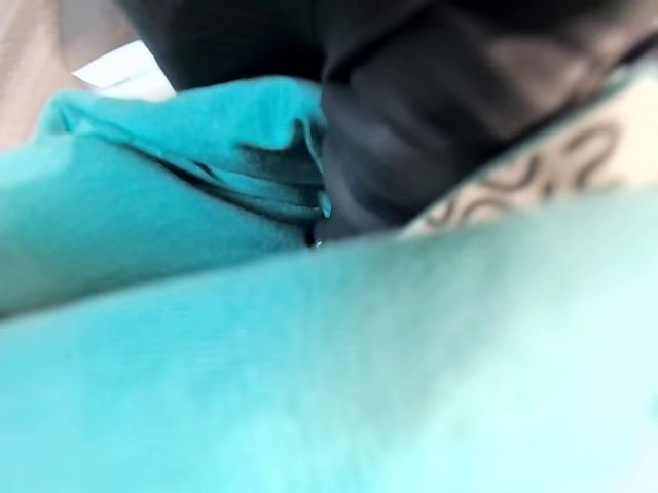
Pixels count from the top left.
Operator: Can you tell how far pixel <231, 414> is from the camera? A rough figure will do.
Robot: 6 centimetres
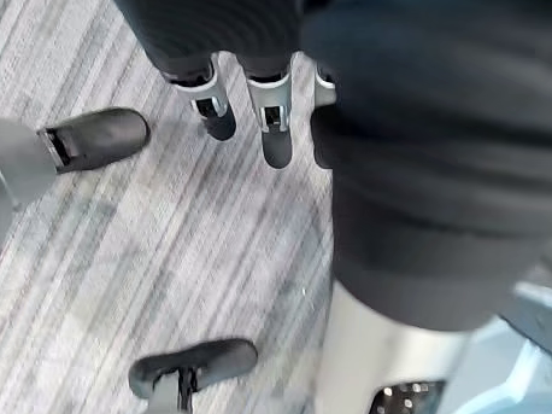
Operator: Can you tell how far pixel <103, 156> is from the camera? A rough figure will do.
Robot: 52 centimetres
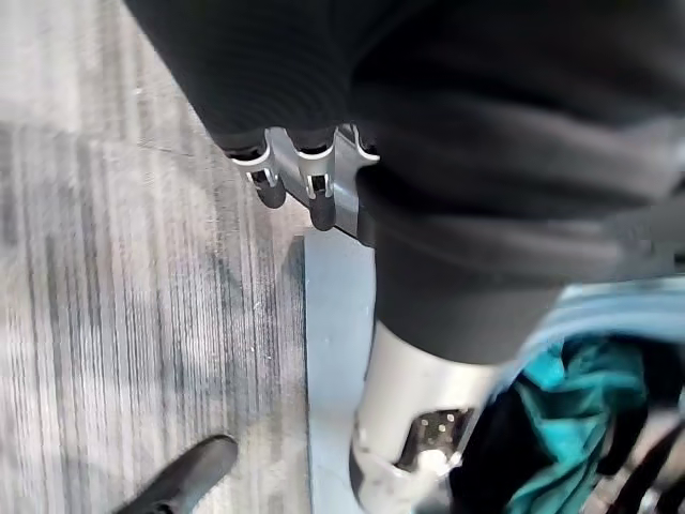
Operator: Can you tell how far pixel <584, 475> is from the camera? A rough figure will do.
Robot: 30 centimetres
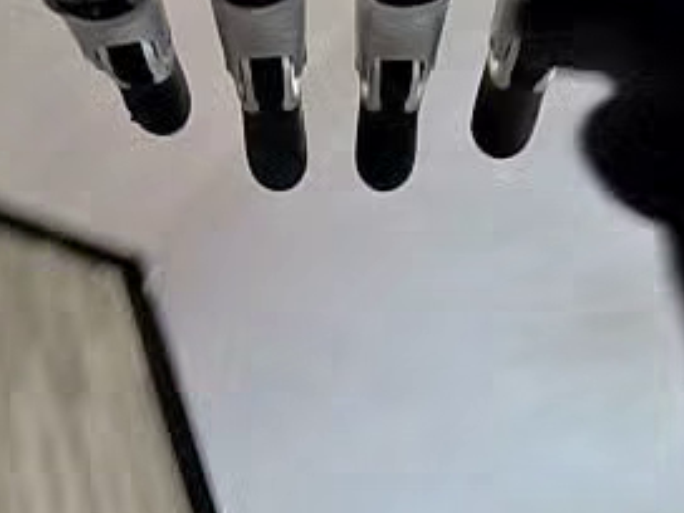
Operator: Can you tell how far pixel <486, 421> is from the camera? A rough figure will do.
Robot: 83 centimetres
